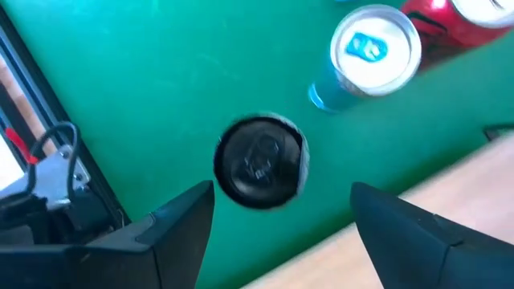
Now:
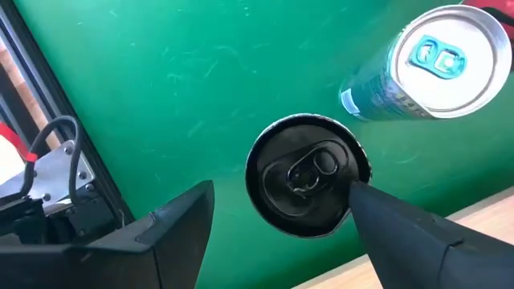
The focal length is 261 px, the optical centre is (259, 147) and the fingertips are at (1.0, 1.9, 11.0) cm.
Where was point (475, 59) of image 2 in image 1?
[394, 45]
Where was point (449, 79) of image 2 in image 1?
[376, 61]
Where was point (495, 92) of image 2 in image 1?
[412, 70]
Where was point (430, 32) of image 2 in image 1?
[358, 28]
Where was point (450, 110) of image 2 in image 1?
[380, 87]
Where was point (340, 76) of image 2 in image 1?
[308, 75]
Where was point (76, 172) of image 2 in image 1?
[73, 175]
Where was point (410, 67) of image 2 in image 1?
[347, 56]
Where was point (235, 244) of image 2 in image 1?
[224, 236]
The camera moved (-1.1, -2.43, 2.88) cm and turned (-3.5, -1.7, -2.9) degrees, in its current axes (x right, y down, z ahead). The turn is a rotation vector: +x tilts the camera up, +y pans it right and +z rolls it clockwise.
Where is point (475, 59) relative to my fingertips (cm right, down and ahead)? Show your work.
Same point in image 1: (394, 45)
Lens distortion: small
With the camera's turn undone = (394, 45) rotated by (3.5, 1.7, 2.9) degrees = (413, 32)
Parallax in x = 413 - 475 = -62 px
Pixels from centre = 413 - 259 = 154 px
Depth = (focal length * move right - pixels from centre * move ahead) / parallax = (261 * (-1.1) - 154 * 2.88) / (-62) = (-287.1 - 443.52) / (-62) = -730.62 / (-62) = 11.8 cm
Right of the camera = (x - centre x) * depth / focal length = (475 - 259) * 11.8 / 261 = 9.8 cm
Down from the camera = (y - centre y) * depth / focal length = (59 - 147) * 11.8 / 261 = -4.0 cm
Offset = (right, down, depth) - fingertips = (9.8, -4.0, 11.8) - (1.0, 1.9, 11.0) = (8.8, -5.9, 0.8) cm
Between the fingers? no
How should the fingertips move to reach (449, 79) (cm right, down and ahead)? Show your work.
Same point in image 1: (376, 61)
Lens distortion: small
With the camera's turn undone = (376, 61) rotated by (3.5, 1.7, 2.9) degrees = (393, 48)
Parallax in x = 393 - 449 = -56 px
Pixels from centre = 393 - 259 = 134 px
Depth = (focal length * move right - pixels from centre * move ahead) / parallax = (261 * (-1.1) - 134 * 2.88) / (-56) = (-287.1 - 385.92) / (-56) = -673.02 / (-56) = 12.0 cm
Right of the camera ~ 8.9 cm
Down from the camera ~ -3.2 cm
Offset = (right, down, depth) - fingertips = (8.9, -3.2, 12.0) - (1.0, 1.9, 11.0) = (7.9, -5.1, 1.0) cm
Between the fingers? no
